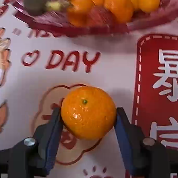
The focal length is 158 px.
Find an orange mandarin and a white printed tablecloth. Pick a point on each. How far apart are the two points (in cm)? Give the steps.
Orange mandarin: at (88, 116), depth: about 10.0 cm
White printed tablecloth: at (114, 53), depth: about 19.8 cm
Offset in the image plane: about 6.1 cm
Depth offset = 19.8 - 10.0 = 9.8 cm
Straight-line distance = sqrt(offset in the image plane^2 + depth offset^2) = sqrt(6.1^2 + 9.8^2) = 11.5 cm
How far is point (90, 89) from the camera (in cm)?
11.4
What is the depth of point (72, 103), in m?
0.107
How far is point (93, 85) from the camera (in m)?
0.179
